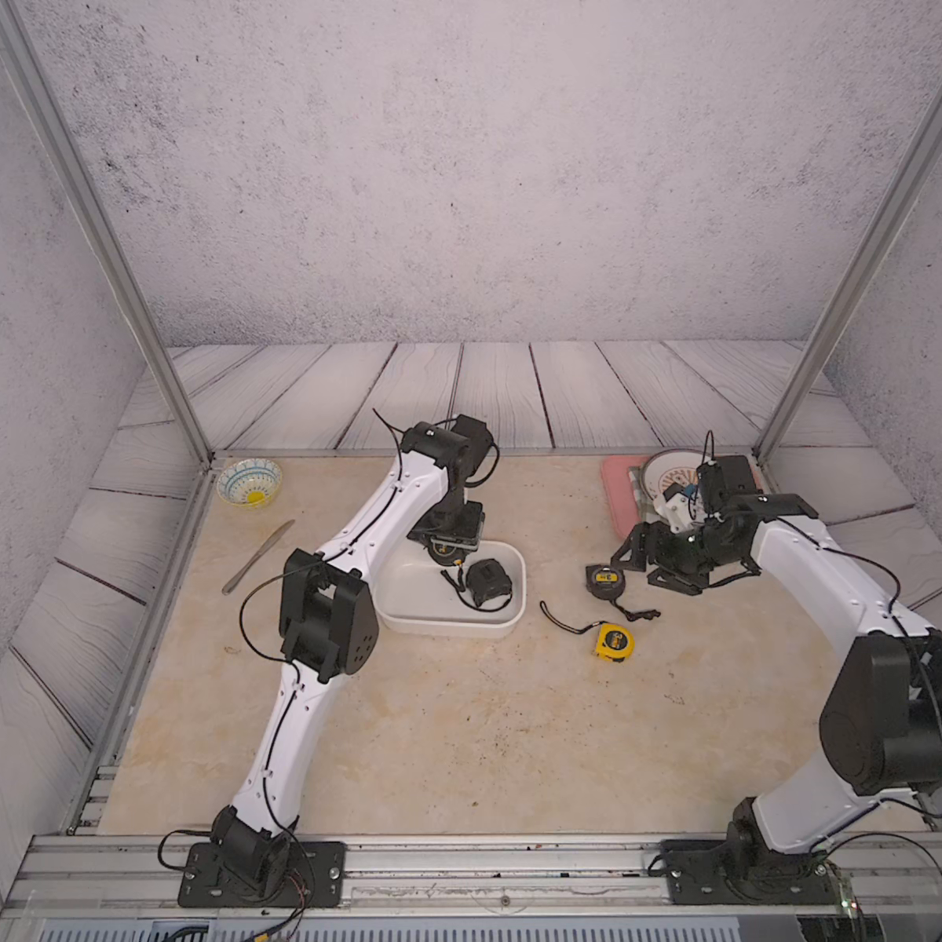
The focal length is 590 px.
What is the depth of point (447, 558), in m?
0.931
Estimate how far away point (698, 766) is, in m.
0.837
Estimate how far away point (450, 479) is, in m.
0.715
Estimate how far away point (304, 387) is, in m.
1.158
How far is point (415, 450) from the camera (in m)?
0.707
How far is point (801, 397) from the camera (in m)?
1.138
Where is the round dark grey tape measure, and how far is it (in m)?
(606, 582), 0.993 m
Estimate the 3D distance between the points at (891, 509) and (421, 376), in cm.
81.4
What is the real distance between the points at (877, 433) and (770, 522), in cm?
50.9
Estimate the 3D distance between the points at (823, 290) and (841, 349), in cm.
11.3
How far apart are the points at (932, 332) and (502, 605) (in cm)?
74.4
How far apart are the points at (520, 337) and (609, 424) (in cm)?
28.7
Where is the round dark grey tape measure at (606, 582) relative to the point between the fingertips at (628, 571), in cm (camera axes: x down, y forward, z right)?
3.3, 11.0, -0.4
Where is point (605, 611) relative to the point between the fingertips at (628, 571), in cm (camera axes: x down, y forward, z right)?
8.0, 11.0, -0.6
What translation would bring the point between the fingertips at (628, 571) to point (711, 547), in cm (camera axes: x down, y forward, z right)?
-4.9, -14.8, 5.9
